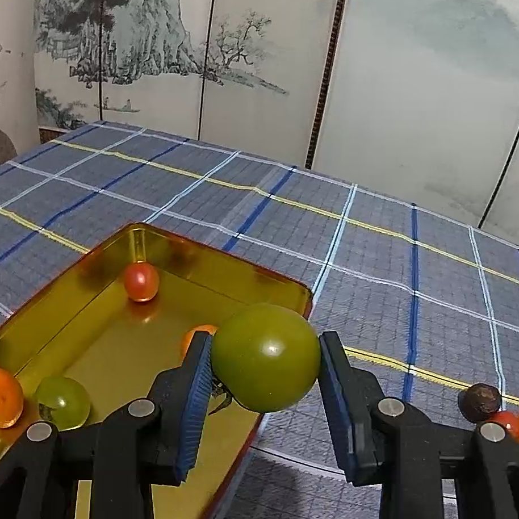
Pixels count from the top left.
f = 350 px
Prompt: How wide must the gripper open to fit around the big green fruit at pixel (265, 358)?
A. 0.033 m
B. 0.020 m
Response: A

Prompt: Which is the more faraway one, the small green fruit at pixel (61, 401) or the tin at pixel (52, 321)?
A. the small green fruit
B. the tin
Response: B

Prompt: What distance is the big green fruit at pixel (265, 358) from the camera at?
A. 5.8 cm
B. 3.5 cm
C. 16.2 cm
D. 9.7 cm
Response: D

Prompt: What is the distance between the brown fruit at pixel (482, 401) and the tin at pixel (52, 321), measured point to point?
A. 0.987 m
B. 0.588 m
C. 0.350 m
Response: C

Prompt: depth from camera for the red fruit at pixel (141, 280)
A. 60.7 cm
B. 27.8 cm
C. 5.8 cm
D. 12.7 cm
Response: B

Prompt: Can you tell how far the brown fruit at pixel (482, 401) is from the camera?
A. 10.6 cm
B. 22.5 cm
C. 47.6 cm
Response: B

